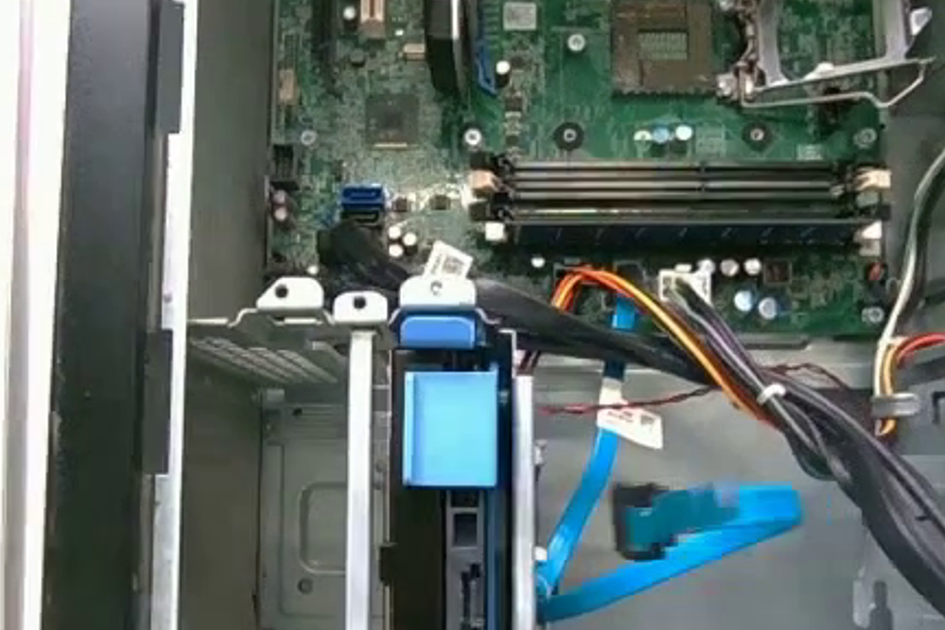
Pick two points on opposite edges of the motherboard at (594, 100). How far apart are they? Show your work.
Physical size: about 23.3 cm
Edges: (274, 100), (878, 100)
Size in the image = 878 - 274 = 604 px
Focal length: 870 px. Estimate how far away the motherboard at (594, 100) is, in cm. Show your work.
Distance from the camera = focal length * physical size / size in the image = 870 * 23.3 / 604 = 33.6 cm
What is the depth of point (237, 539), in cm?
30.2
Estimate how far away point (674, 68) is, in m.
0.336
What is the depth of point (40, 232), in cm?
35.5
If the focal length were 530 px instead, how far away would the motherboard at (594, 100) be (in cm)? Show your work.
Distance from the camera = focal length * physical size / size in the image = 530 * 23.3 / 604 = 20.4 cm
